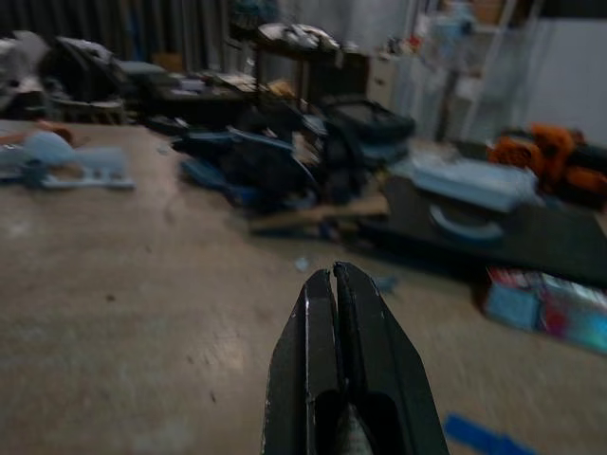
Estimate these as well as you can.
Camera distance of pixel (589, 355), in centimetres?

Maybe 30.4 cm.

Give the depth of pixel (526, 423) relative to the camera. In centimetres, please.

Looks like 24.3 cm.

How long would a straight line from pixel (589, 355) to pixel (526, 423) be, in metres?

roughly 0.106 m

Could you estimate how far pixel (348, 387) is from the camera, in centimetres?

Depth: 7.0 cm.

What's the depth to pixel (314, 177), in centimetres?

It's about 41.4 cm away.

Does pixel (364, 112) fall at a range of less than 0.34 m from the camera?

No

